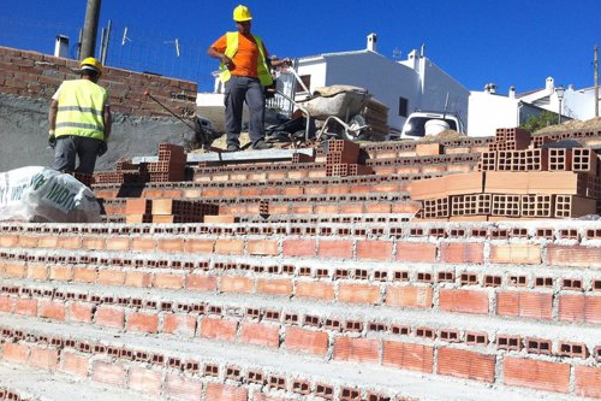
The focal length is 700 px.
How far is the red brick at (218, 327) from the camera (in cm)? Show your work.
Endpoints: (199, 326), (236, 332)
Physical size: about 20.3 cm
Size in the image = sqrt((236 - 199)^2 + (332 - 326)^2) = 37 px
Depth = focal length * physical size / size in the image = 700 * 20.3 / 37 = 384.1 cm
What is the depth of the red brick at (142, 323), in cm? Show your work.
Endpoints: (126, 319), (158, 323)
Physical size: about 18.7 cm
Size in the image = sqrt((158 - 126)^2 + (323 - 319)^2) = 32 px
Depth = focal length * physical size / size in the image = 700 * 18.7 / 32 = 409.1 cm
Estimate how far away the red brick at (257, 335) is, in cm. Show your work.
Endpoints: (240, 331), (279, 338)
Physical size: about 20.0 cm
Size in the image = sqrt((279 - 240)^2 + (338 - 331)^2) = 40 px
Depth = focal length * physical size / size in the image = 700 * 20.0 / 40 = 350.0 cm
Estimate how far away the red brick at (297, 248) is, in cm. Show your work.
Endpoints: (282, 248), (316, 248)
Physical size: about 19.2 cm
Size in the image = 316 - 282 = 34 px
Depth = focal length * physical size / size in the image = 700 * 19.2 / 34 = 395.3 cm
